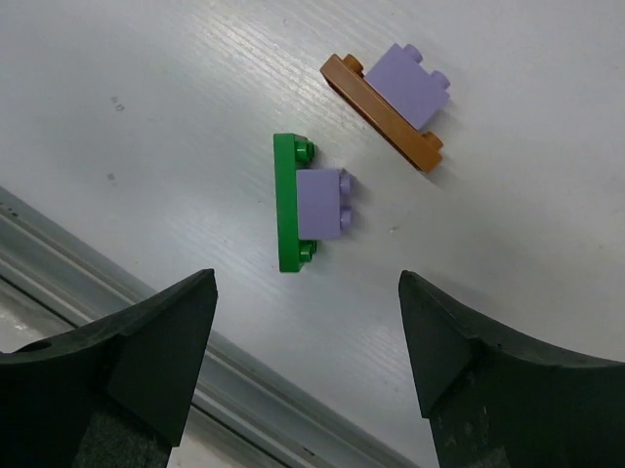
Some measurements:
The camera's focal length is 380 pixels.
**A person facing the same way as the camera: which side of the metal rail at <118, 283> is the purple brick at <407, 86> on for them, left or right?
[A] left
[B] right**
B

**Would denying that the metal rail at <118, 283> is to the right of the purple brick at <407, 86> be a mistake?
[A] yes
[B] no**
B

